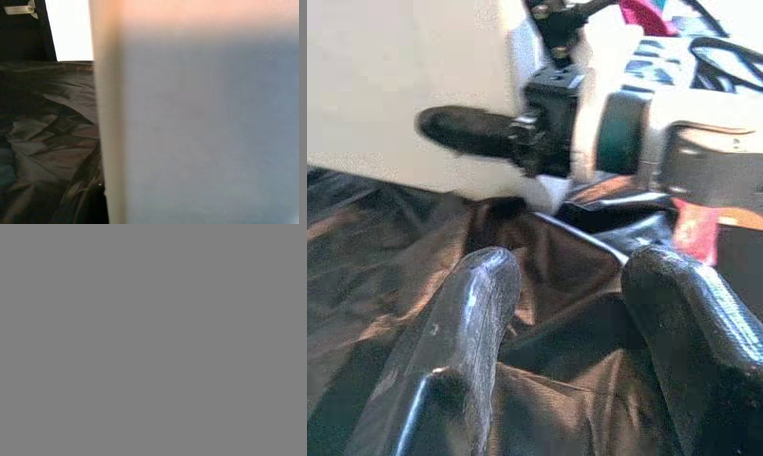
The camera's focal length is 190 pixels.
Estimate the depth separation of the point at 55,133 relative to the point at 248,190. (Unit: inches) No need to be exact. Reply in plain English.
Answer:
It's 6 inches deeper.
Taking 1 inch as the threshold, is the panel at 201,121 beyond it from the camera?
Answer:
yes
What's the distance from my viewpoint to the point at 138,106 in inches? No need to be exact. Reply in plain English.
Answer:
Maybe 2 inches.
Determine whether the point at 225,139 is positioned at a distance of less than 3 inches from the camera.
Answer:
yes
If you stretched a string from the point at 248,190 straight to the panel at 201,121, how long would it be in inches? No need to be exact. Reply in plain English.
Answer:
Estimated: 1 inch.
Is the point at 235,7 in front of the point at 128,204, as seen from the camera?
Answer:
yes
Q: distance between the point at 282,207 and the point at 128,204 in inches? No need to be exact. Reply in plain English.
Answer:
It's about 2 inches.
